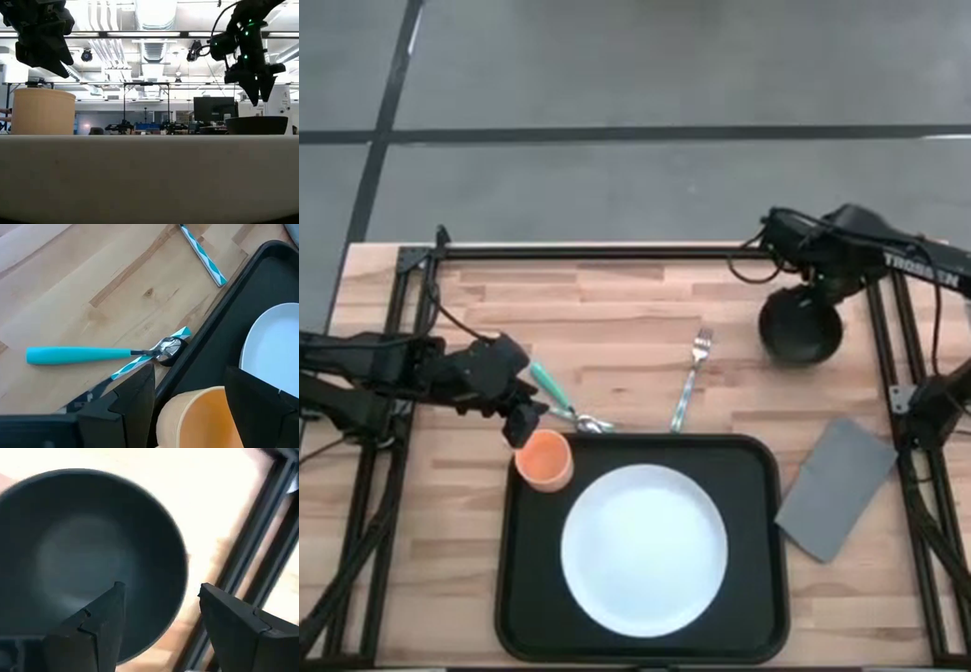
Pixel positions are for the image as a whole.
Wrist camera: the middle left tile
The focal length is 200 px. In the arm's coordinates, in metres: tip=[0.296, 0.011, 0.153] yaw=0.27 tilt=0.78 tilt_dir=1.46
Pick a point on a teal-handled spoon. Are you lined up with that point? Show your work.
Teal-handled spoon: pixel (77, 355)
Where the gripper would land if lowered straight down: (137, 395)
Gap right in the image ≈ -0.073 m
Gap up in the image ≈ 0.042 m
Image right, in the arm's axes = (cos(yaw), sin(yaw)) = (cos(0.27), sin(0.27)) = (0.964, 0.267)
Image up, in the arm's axes = (-sin(yaw), cos(yaw)) = (-0.267, 0.964)
Move = gap right * image right + gap up * image up = -0.073 * (0.964, 0.267) + 0.042 * (-0.267, 0.964) = (-0.082, 0.021) m
Goal = tip + move = (0.296, 0.011) + (-0.082, 0.021) = (0.214, 0.032) m
Distance to move = sqrt((-0.082)^2 + 0.021^2) = 0.085 m
Lined up (within 0.02 m)? 0.085 >= 0.02, so no
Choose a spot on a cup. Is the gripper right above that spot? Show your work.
Cup: pixel (201, 417)
Where the gripper would land if lowered straight down: (137, 395)
Gap right in the image ≈ 0.074 m
Gap up in the image ≈ -0.024 m
Image right, in the arm's axes = (cos(yaw), sin(yaw)) = (cos(0.27), sin(0.27)) = (0.964, 0.267)
Image up, in the arm's axes = (-sin(yaw), cos(yaw)) = (-0.267, 0.964)
Move = gap right * image right + gap up * image up = 0.074 * (0.964, 0.267) + (-0.024) * (-0.267, 0.964) = (0.078, -0.003) m
Goal = tip + move = (0.296, 0.011) + (0.078, -0.003) = (0.374, 0.008) m
Distance to move = sqrt(0.078^2 + (-0.003)^2) = 0.078 m
Lined up (within 0.02 m)? 0.078 >= 0.02, so no
